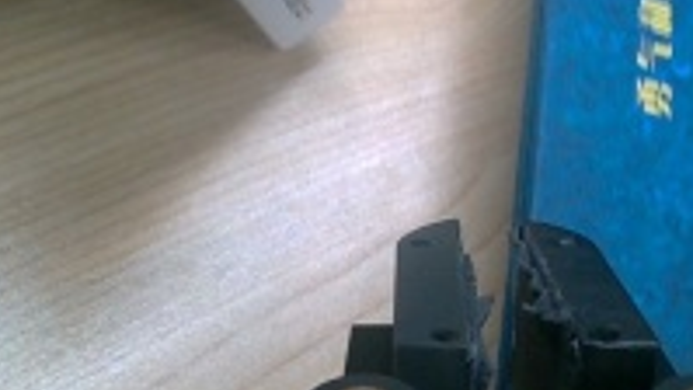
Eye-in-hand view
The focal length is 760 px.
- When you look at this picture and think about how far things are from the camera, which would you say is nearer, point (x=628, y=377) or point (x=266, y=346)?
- It looks like point (x=628, y=377) is nearer.
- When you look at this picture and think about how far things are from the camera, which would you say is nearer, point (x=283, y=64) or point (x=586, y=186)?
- It looks like point (x=586, y=186) is nearer.
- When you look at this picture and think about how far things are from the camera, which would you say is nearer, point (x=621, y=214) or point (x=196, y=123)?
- It looks like point (x=621, y=214) is nearer.
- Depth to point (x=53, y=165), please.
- Looks like 136 mm.
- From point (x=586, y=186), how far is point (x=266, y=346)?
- It's about 60 mm.
